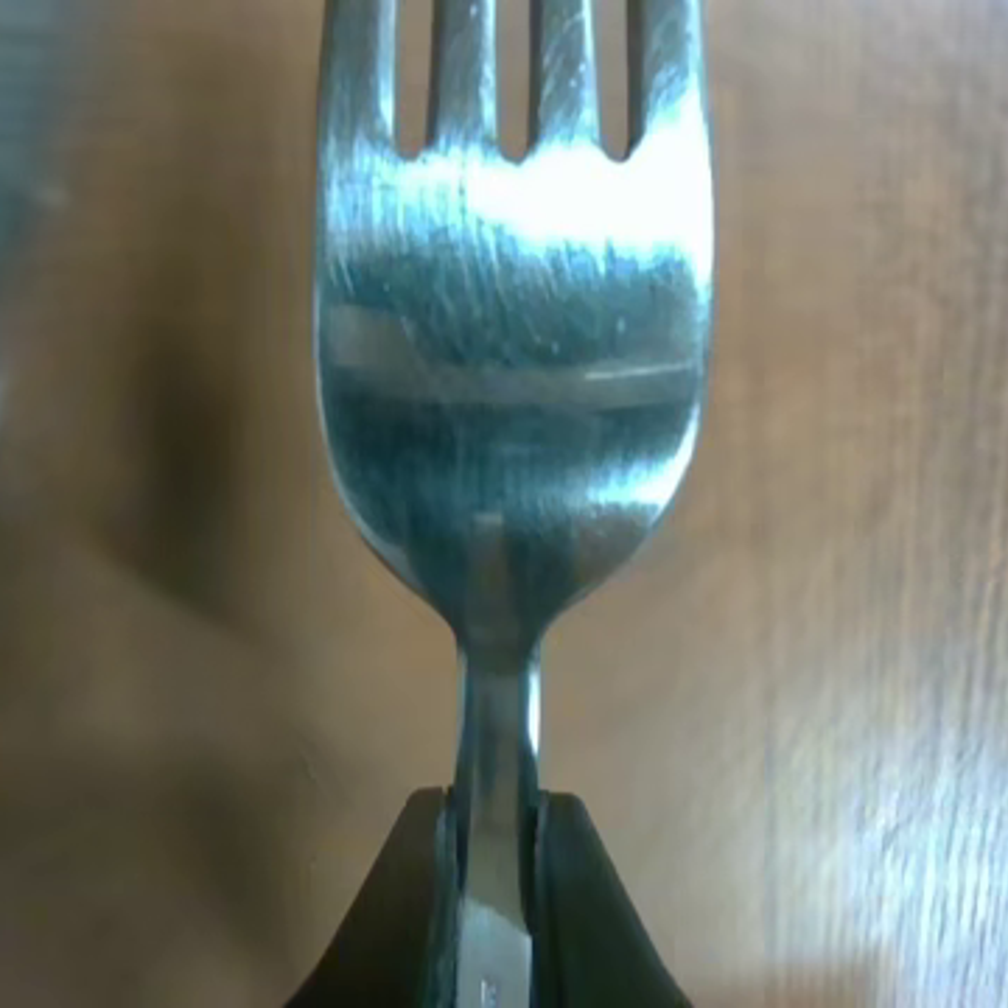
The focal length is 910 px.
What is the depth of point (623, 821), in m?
0.143
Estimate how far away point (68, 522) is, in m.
0.115
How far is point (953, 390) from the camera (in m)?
0.120
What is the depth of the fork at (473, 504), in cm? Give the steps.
Physical span ≈ 2.8 cm
Opposite edges: (348, 504), (667, 504)
Apparent span = 667 - 348 = 319 px
Distance = focal length * physical span / apparent span = 910 * 2.8 / 319 = 8.0 cm
